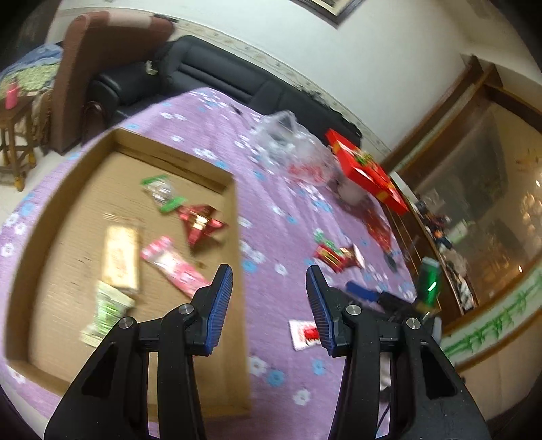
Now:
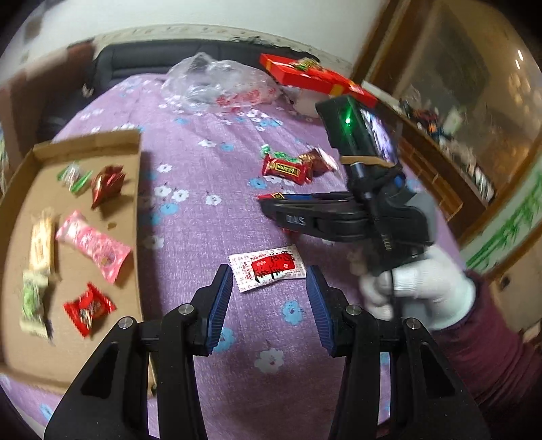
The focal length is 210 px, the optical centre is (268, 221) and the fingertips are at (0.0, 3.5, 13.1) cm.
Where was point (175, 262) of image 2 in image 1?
[251, 315]
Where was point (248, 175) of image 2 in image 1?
[305, 254]
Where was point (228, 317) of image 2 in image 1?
[281, 364]
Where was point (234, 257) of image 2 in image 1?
[292, 323]
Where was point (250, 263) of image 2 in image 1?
[303, 330]
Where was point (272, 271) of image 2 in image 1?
[315, 339]
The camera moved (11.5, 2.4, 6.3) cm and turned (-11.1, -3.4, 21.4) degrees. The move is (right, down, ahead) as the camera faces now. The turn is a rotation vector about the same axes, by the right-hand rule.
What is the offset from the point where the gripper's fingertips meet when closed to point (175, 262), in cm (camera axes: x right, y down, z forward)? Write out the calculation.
Same point in image 1: (251, 315)
Lens distortion: too large to triangulate
Depth ≈ 18.0 cm
Right of the camera ≈ -8.7 cm
Down from the camera ≈ 3.8 cm
From the fingertips = (right, down, depth) − fingertips = (-8.7, 3.8, 18.0) − (0.0, 3.5, 13.1) = (-8.7, 0.3, 4.9) cm
Would closing now pinch that exact spot? no
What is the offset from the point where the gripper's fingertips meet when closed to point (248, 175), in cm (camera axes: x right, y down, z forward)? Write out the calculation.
Same point in image 1: (305, 254)
Lens distortion: small
Without the rotation = (305, 254) rotated by (11.1, 3.4, -21.4) degrees = (320, 196)
Disparity in x = 320 − 248 = 72 px
Pixels from centre = 320 − 268 = 52 px
Depth = (focal length × move right − pixels from centre × move ahead) / disparity = (210 × 11.5 − 52 × 6.3) / 72 = (2415 − 327.6) / 72 = 2087.4 / 72 = 29.0 cm
Right of the camera ≈ -2.9 cm
Down from the camera ≈ -6.6 cm
From the fingertips = (right, down, depth) − fingertips = (-2.9, -6.6, 29.0) − (0.0, 3.5, 13.1) = (-2.9, -10.1, 15.9) cm
Would closing now pinch that exact spot? no
